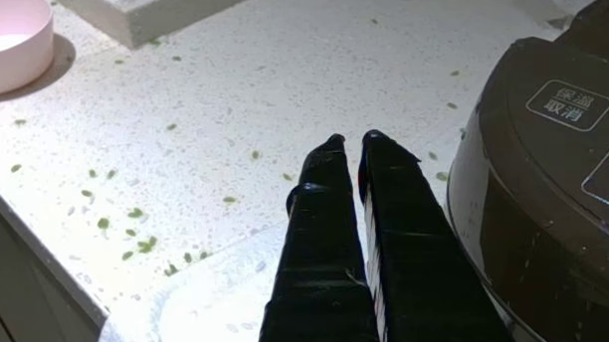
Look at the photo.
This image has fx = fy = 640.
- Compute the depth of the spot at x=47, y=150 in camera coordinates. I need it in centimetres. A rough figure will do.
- 50 centimetres or so.
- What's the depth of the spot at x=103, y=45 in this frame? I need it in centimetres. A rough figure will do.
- That's 61 centimetres.
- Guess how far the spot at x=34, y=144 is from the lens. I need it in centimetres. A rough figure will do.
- The spot at x=34, y=144 sits about 50 centimetres away.
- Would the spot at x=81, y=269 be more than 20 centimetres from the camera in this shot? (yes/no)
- Yes
